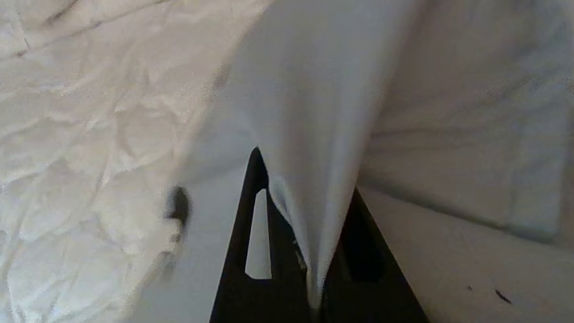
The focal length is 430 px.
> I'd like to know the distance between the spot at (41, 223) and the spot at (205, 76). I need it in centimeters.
Roughly 42.7 cm
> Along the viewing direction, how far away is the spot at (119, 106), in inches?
Roughly 36.3 in
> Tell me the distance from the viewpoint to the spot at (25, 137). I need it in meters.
Roughly 0.995 m
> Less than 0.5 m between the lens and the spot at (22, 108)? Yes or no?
No
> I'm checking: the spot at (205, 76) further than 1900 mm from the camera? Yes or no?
No
